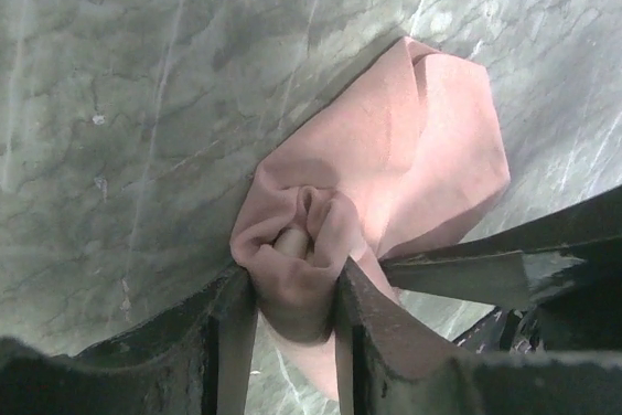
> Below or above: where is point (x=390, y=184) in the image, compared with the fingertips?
Above.
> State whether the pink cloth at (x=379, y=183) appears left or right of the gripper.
Right.
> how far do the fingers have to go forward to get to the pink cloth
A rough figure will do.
3 cm.
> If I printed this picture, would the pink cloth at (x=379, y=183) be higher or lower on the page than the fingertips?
Higher.
